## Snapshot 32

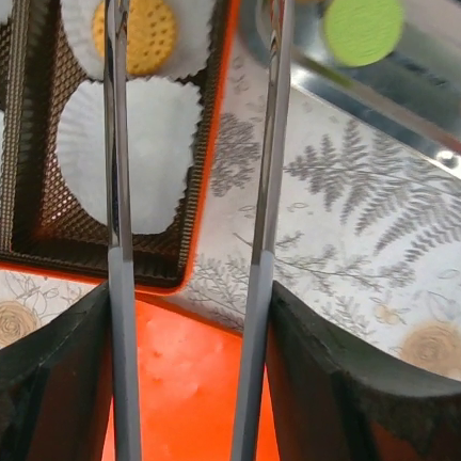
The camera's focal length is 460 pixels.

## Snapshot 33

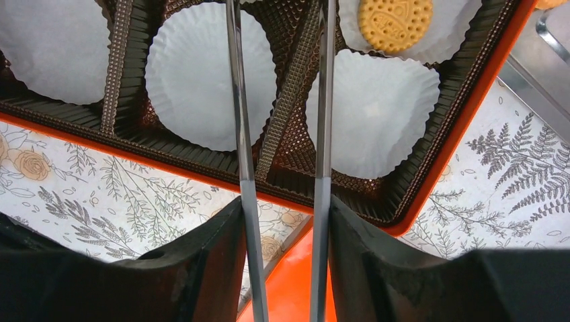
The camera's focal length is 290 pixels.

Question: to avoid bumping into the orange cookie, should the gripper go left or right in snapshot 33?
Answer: left

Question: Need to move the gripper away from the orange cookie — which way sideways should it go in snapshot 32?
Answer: right

